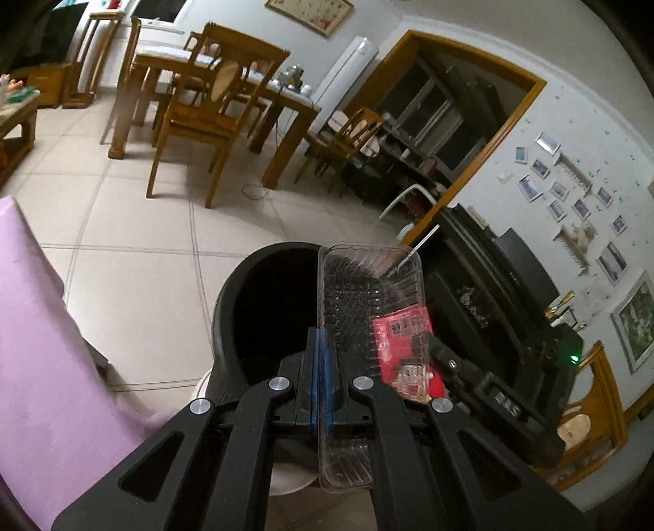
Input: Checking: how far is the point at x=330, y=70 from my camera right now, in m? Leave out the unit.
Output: 2.673
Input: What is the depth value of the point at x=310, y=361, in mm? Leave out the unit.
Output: 93
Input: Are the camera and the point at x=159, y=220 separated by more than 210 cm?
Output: no
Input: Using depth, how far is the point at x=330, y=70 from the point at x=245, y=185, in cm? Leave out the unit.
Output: 243.5
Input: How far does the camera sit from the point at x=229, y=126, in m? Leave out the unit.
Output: 1.109
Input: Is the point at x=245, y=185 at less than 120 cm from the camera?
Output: no
